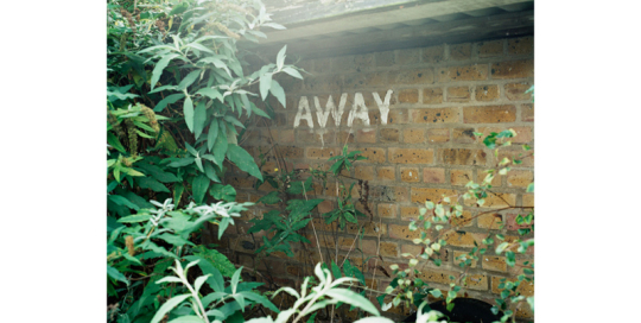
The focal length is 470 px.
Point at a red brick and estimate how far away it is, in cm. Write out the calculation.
Position in the image: (462, 73)
Edges: (435, 76), (488, 70)
Span in the image = sqrt((488 - 435)^2 + (76 - 70)^2) = 53 px
Real span ≈ 21.2 cm
Depth = focal length * real span / span in the image = 470 * 21.2 / 53 = 188.0 cm
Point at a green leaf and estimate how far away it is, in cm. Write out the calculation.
Position in the image: (353, 299)
Edges: (329, 290), (378, 310)
Span in the image = sqrt((378 - 329)^2 + (310 - 290)^2) = 53 px
Real span ≈ 11.4 cm
Depth = focal length * real span / span in the image = 470 * 11.4 / 53 = 101.1 cm
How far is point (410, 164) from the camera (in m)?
1.98
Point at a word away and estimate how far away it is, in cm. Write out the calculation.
Position in the image: (338, 113)
Edges: (296, 114), (388, 106)
Span in the image = sqrt((388 - 296)^2 + (114 - 106)^2) = 92 px
Real span ≈ 41.4 cm
Depth = focal length * real span / span in the image = 470 * 41.4 / 92 = 211.5 cm
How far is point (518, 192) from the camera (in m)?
1.77
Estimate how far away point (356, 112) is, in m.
2.07
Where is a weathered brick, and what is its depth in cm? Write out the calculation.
Position in the image: (489, 114)
Edges: (463, 115), (515, 113)
Span in the image = sqrt((515 - 463)^2 + (115 - 113)^2) = 52 px
Real span ≈ 20.3 cm
Depth = focal length * real span / span in the image = 470 * 20.3 / 52 = 183.5 cm
